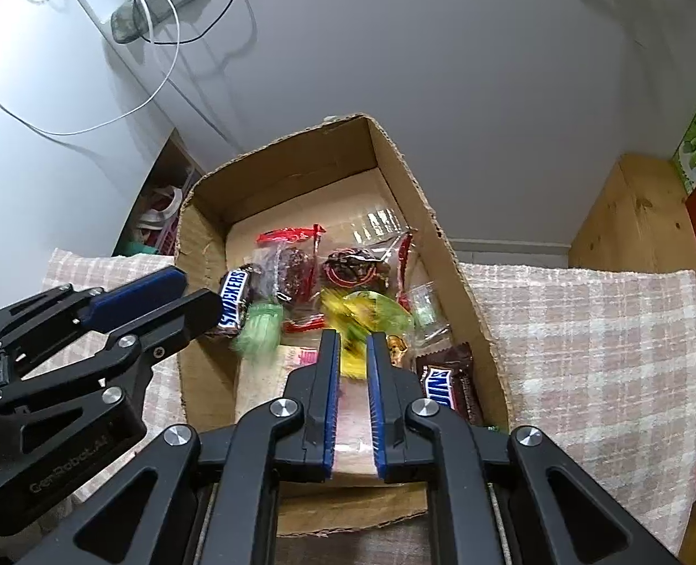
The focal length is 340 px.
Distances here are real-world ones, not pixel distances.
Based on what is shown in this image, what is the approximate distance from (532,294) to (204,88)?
64.8 centimetres

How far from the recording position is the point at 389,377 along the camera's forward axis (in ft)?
0.316

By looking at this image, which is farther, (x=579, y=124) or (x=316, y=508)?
(x=579, y=124)

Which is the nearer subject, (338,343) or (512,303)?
(338,343)

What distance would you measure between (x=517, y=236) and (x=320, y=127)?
2.513ft

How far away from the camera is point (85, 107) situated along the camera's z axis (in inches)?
16.42

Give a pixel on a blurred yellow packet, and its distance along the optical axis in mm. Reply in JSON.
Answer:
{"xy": [347, 315], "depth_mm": 208}

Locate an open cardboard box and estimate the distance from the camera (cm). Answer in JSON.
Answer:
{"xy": [291, 138], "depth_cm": 24.5}

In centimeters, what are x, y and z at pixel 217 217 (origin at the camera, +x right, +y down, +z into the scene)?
(-11.8, -5.7, 28.8)

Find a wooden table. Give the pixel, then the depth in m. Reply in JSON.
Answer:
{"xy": [623, 204], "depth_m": 0.491}

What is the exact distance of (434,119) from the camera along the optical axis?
54.3 cm

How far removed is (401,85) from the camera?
488 millimetres

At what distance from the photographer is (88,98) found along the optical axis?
41.6cm

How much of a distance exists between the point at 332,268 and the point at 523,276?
0.445ft

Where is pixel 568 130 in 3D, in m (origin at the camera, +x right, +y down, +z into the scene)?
(0.403, -0.269, 0.479)

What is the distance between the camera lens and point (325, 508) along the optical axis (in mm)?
171

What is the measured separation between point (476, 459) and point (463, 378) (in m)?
0.125

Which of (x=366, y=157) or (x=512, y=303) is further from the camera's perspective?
(x=366, y=157)

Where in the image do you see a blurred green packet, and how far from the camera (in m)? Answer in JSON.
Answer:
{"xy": [261, 331], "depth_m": 0.208}

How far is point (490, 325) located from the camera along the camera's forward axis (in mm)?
215

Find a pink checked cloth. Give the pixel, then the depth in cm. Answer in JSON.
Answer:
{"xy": [595, 348], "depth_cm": 18.7}

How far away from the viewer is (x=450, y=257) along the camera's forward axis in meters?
0.177
